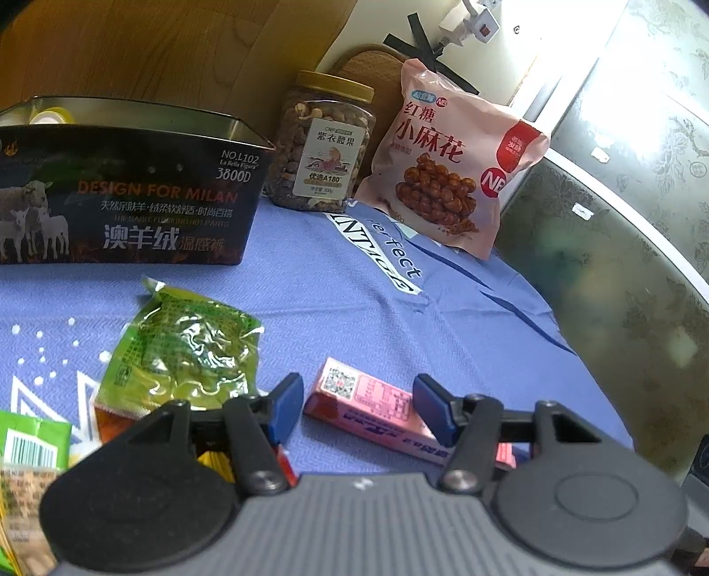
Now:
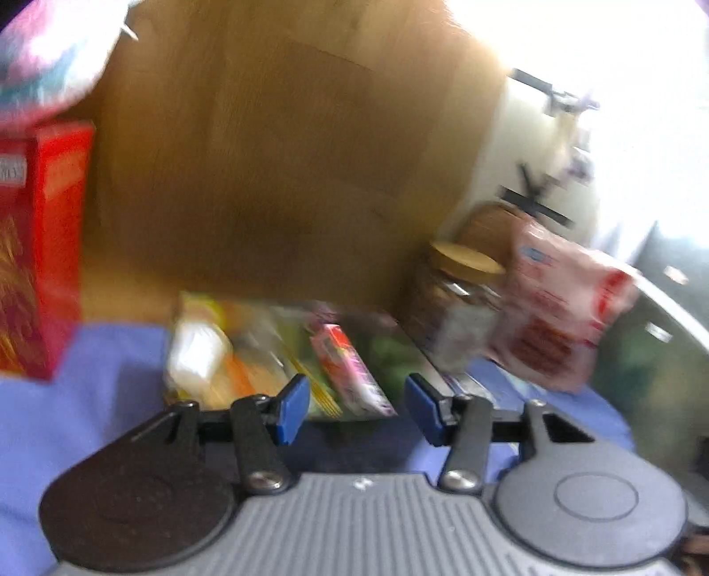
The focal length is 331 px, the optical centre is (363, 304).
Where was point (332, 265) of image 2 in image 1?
[192, 92]
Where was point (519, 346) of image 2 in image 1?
[408, 192]
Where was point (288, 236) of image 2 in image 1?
[149, 62]
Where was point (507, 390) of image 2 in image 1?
[390, 230]
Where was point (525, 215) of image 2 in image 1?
[414, 61]
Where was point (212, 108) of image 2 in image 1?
out of view
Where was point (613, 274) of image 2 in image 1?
[518, 126]
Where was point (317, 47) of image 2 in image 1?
out of view
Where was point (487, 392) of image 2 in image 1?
[363, 227]
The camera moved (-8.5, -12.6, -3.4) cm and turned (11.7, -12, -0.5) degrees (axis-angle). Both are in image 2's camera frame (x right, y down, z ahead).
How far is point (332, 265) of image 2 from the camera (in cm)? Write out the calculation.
Match in image 1: (192, 92)
Lens distortion: too large to triangulate
Depth by eye ≈ 37.8 cm
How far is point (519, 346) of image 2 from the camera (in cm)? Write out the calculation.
Match in image 1: (408, 192)
Lens distortion: too large to triangulate
Depth by eye ≈ 46.0 cm
